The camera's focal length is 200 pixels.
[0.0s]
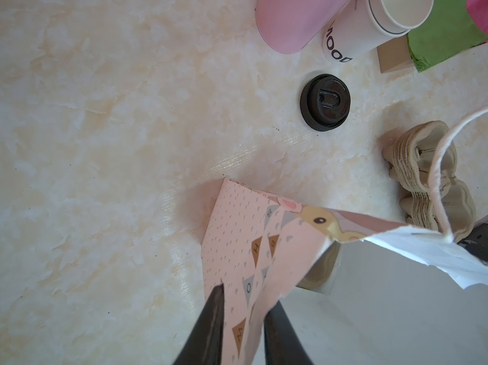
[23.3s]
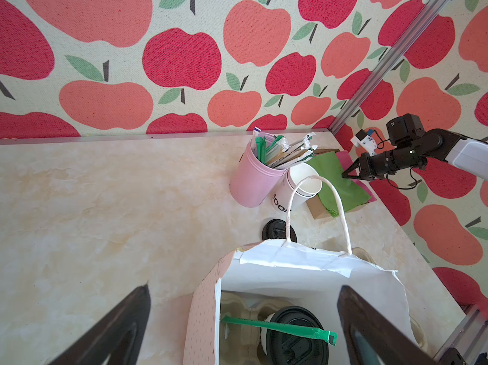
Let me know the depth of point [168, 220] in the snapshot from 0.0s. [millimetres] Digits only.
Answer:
319
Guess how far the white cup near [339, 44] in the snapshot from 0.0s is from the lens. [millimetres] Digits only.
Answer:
327
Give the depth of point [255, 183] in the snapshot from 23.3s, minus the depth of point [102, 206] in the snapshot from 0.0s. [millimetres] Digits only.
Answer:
179
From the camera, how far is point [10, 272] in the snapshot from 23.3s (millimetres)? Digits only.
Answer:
328
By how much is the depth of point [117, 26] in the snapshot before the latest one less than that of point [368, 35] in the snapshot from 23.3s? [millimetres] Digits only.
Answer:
357
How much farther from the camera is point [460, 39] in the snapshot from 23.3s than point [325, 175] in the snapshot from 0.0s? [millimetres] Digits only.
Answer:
202
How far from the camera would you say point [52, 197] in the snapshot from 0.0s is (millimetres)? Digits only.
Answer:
279
